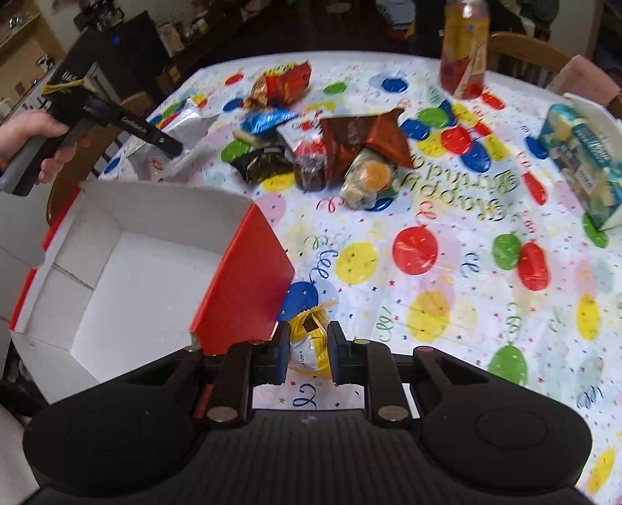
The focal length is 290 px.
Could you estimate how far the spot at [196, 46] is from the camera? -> 205.2 cm
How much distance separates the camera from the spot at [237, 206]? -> 20.2 cm
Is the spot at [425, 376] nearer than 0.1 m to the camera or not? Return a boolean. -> True
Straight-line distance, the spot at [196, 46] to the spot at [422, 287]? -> 295.7 cm
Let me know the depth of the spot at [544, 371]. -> 18.0 cm
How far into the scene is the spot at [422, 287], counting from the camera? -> 24.5 cm
